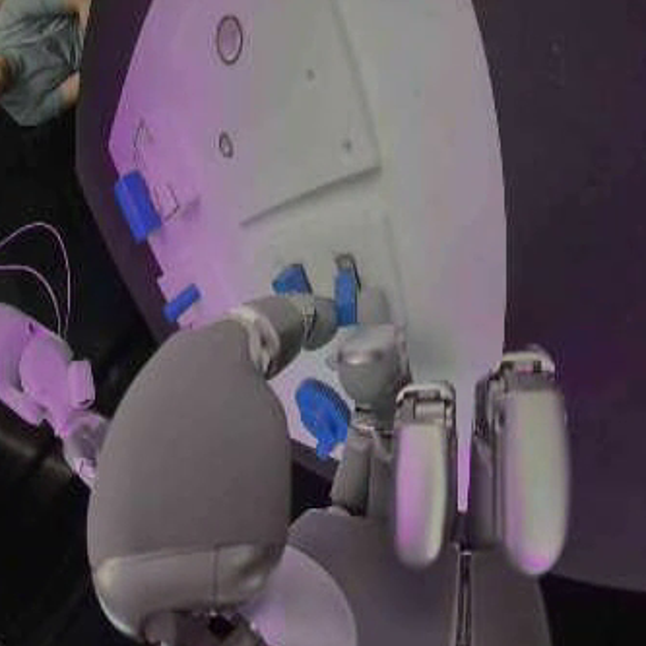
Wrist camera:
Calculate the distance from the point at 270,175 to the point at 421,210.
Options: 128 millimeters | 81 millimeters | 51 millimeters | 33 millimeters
81 millimeters
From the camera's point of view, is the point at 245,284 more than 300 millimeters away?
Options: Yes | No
No
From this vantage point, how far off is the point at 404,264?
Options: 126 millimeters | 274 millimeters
126 millimeters
